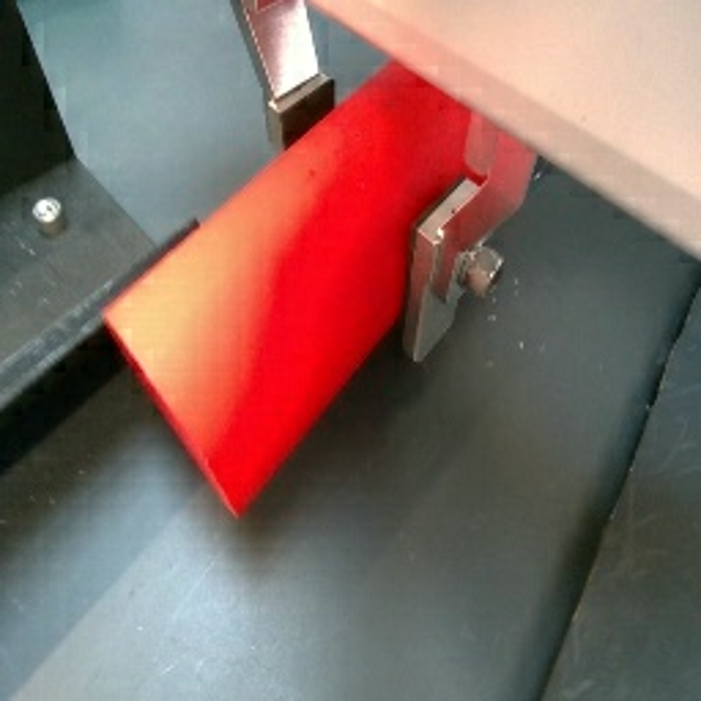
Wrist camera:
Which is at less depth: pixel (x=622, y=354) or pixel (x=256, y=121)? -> Pixel (x=622, y=354)
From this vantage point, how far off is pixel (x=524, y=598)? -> 0.114 m
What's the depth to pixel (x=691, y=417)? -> 0.122 m
